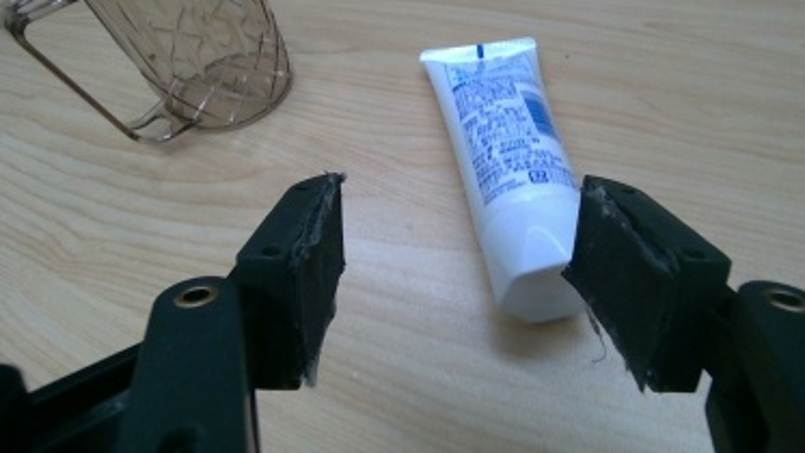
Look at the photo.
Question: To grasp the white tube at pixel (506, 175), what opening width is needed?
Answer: About 3.7 cm, judging by the image.

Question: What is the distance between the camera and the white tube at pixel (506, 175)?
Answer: Estimated at 16.0 cm.

